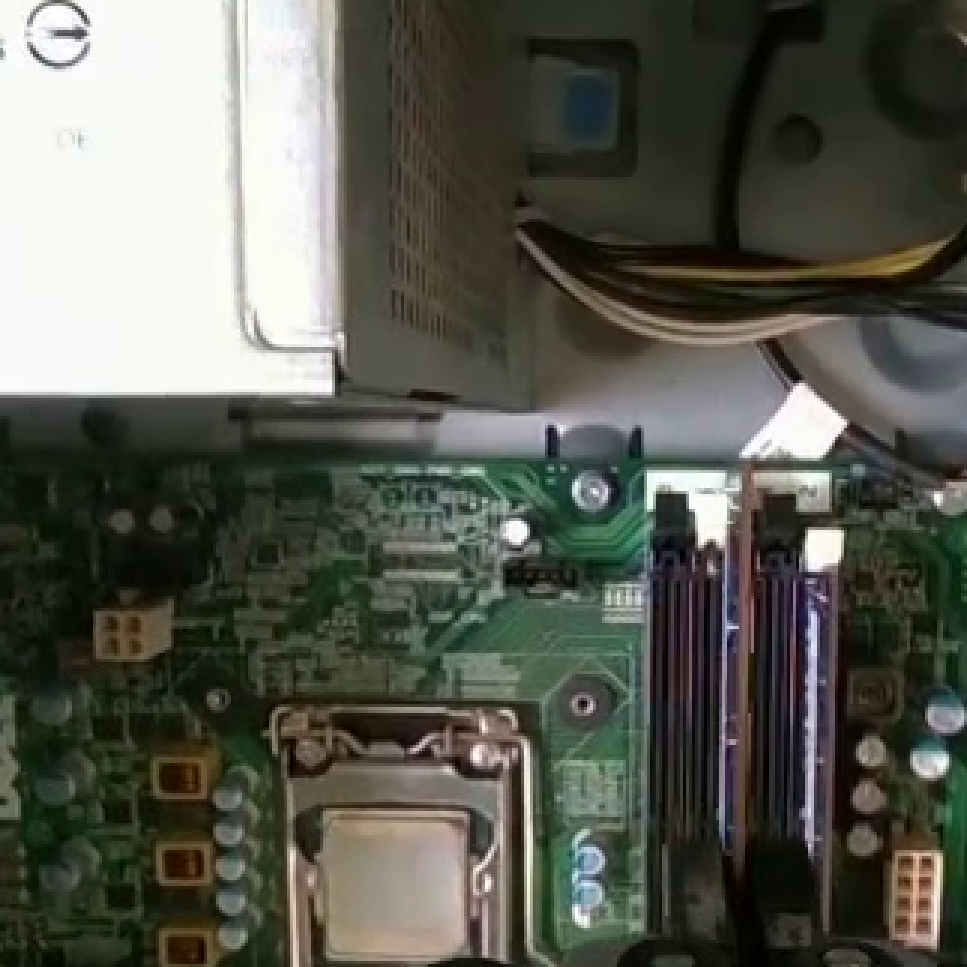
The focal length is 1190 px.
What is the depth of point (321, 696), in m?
0.242
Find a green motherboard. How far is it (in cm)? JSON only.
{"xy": [34, 705], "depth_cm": 24.2}
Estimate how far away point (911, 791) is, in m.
0.241
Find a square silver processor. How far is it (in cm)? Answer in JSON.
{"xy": [393, 869], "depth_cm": 24.2}
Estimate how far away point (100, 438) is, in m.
0.239
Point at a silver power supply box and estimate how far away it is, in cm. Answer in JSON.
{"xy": [61, 115], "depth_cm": 9.1}
